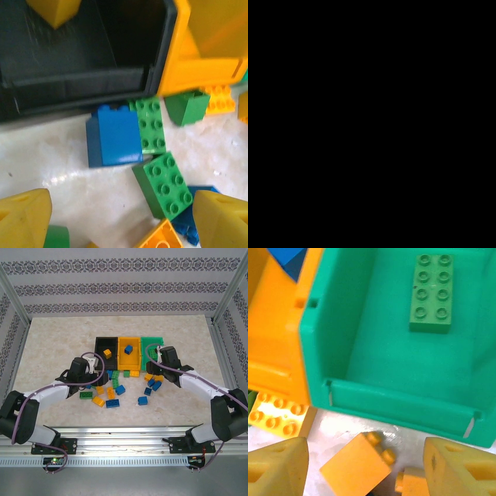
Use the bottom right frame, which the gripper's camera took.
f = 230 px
1. pointing line of jaws within 4.2 centimeters of the blue brick @ (x=291, y=248)
True or false?
false
2. Left or right: which way must the jaws travel to line up with the yellow studded brick @ (x=280, y=415)?
left
3. What's the vertical misalignment between the gripper heading and the long green eight-stud brick @ (x=432, y=292), seen in the wrist cam?
4.2 centimeters up
4. Tell me the horizontal and vertical moves to align the end effector with the yellow-orange brick @ (x=356, y=468).
0.6 centimeters to the left; 5.5 centimeters down
